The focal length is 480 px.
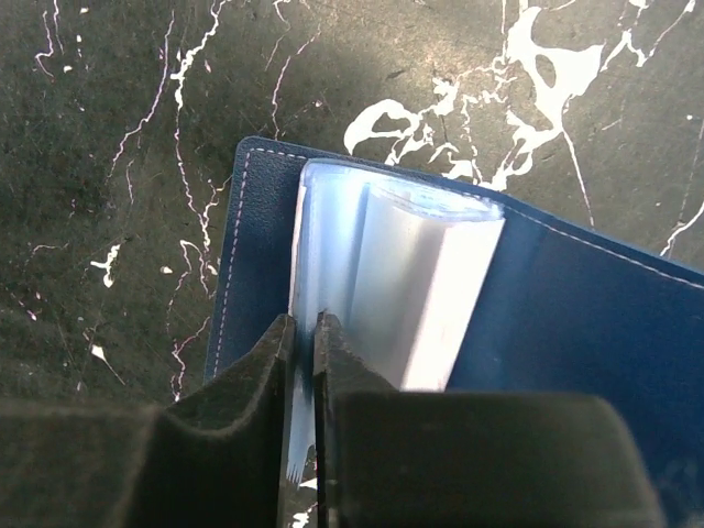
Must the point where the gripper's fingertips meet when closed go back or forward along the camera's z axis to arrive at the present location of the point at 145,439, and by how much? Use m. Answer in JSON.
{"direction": "back", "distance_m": 0.116}

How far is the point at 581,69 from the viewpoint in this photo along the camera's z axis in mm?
136

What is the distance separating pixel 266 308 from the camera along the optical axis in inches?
6.17

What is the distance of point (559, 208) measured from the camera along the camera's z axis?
0.149m

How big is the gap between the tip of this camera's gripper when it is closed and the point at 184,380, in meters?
0.056

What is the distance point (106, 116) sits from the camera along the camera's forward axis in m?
0.138

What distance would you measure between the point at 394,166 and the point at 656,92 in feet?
0.250

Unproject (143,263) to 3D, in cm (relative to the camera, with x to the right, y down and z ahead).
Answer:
(-6.9, 0.0, 15.4)

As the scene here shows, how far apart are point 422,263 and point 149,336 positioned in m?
0.099

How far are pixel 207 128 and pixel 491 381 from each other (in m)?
0.114

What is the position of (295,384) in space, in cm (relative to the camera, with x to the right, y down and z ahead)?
(-1.4, 3.0, 11.9)

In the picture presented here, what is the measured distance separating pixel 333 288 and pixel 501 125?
0.223 feet

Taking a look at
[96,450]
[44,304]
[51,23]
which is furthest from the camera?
[44,304]

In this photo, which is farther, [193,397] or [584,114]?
[584,114]

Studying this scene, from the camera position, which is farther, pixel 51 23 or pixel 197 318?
pixel 197 318

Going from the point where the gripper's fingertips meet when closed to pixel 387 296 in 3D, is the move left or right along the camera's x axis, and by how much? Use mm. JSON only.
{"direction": "right", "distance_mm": 25}

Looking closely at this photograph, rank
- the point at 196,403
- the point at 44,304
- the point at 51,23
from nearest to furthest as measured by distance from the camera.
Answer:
1. the point at 196,403
2. the point at 51,23
3. the point at 44,304

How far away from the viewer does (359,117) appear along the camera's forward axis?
0.140m

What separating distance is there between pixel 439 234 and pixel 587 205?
0.180 ft

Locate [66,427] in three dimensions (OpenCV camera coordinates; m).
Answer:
(-0.019, 0.011, 0.031)

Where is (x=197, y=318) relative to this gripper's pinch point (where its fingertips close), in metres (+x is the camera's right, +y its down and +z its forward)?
(-0.038, 0.000, 0.013)

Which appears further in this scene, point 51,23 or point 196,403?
point 51,23

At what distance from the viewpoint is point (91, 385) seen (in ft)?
0.559

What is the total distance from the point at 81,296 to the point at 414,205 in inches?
4.56

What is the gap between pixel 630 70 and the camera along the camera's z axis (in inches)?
5.37

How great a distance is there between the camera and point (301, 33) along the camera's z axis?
0.132 m

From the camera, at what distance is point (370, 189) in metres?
0.132
